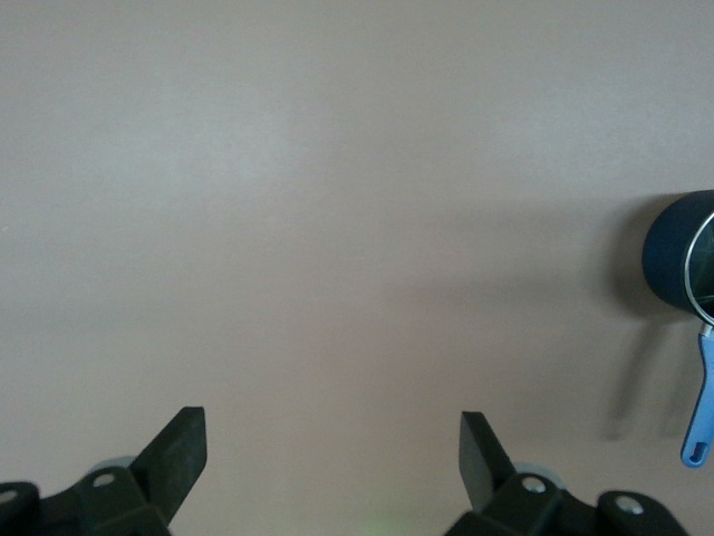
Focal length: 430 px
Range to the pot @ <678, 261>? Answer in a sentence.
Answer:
The pot @ <678, 261> appears at a camera distance of 496 millimeters.
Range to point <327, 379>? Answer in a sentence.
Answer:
Point <327, 379> appears at a camera distance of 606 millimeters.
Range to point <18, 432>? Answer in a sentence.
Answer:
Point <18, 432> appears at a camera distance of 625 millimeters.
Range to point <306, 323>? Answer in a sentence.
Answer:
Point <306, 323> appears at a camera distance of 590 millimeters.
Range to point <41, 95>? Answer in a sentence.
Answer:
Point <41, 95> appears at a camera distance of 530 millimeters.
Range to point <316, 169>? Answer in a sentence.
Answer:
Point <316, 169> appears at a camera distance of 548 millimeters.
